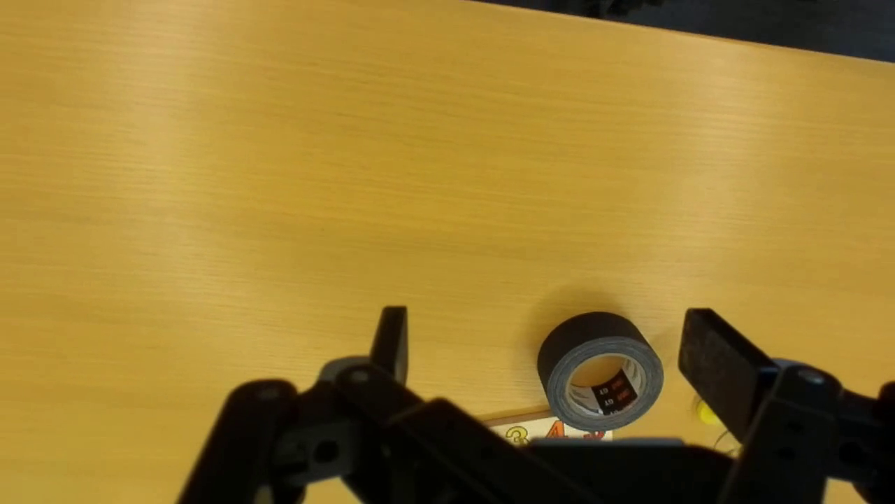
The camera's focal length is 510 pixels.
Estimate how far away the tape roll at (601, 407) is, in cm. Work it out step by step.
True span ~ 12.6 cm
Opposite edges: (580, 315), (620, 426)
Span in the image = sqrt((620 - 580)**2 + (426 - 315)**2) = 118 px
Distance from the camera = focal length * true span / span in the image = 510 * 12.6 / 118 = 54.5 cm
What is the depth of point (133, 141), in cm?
45.1
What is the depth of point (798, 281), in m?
0.54
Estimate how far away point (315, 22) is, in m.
0.42
